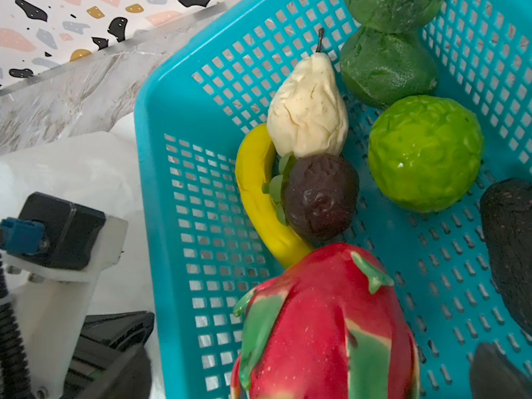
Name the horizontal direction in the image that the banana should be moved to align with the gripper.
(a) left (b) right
(b) right

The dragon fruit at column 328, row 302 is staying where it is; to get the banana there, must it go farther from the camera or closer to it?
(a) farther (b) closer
(b) closer

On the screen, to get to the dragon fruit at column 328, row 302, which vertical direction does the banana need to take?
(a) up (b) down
(b) down

